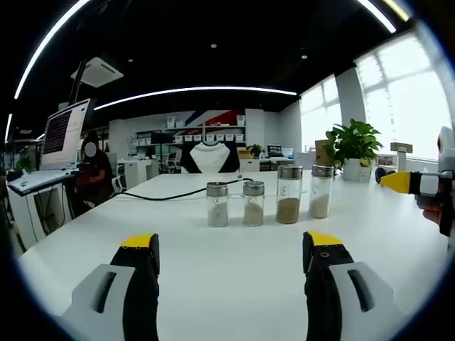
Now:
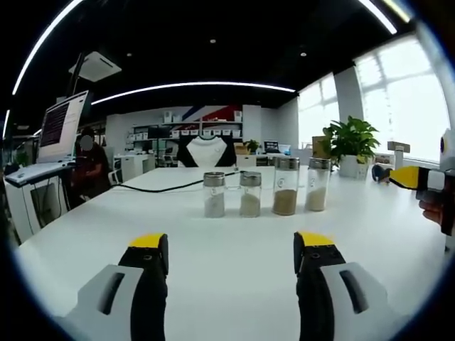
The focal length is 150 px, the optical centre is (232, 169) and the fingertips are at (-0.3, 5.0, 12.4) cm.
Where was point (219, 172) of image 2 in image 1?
[222, 182]
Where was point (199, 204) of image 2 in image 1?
[202, 214]
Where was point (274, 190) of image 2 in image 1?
[277, 198]
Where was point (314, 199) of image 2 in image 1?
[317, 206]
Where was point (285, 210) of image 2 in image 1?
[288, 218]
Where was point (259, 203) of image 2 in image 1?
[262, 212]
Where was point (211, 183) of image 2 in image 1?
[214, 194]
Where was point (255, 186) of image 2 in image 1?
[258, 195]
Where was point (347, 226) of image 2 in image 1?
[350, 232]
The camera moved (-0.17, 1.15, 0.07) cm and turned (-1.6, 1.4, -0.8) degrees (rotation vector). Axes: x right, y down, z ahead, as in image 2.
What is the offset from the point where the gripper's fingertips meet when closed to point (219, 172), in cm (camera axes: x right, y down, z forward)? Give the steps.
In image 1: (222, 182)
Lens distortion: small
Corrected for the turn = (222, 182) rotated by (1.6, -1.4, 0.8) degrees = (218, 178)
Parallax in y = 178 − 172 = 6 px, too small to triangulate
Estimated depth ≈ 32.2 cm
Right of the camera = (x − centre x) × depth / focal length = (219 − 232) × 32.2 / 150 = -2.8 cm
Down from the camera = (y − centre y) × depth / focal length = (172 − 169) × 32.2 / 150 = 0.6 cm
From the fingertips = (right, down, depth) − fingertips = (-2.8, 0.6, 32.2) − (-0.3, 5.0, 12.4) = (-2.5, -4.4, 19.8) cm
Between the fingers? no
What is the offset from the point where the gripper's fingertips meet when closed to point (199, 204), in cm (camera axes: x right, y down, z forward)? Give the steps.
In image 1: (202, 214)
Lens distortion: small
Corrected for the turn = (202, 214) rotated by (1.6, -1.4, 0.8) degrees = (198, 209)
Parallax in y = 209 − 204 = 5 px, too small to triangulate
Estimated depth ≈ 37.2 cm
Right of the camera ≈ -8.4 cm
Down from the camera ≈ 9.1 cm
From the fingertips = (right, down, depth) − fingertips = (-8.4, 9.1, 37.2) − (-0.3, 5.0, 12.4) = (-8.1, 4.1, 24.8) cm
Between the fingers? no
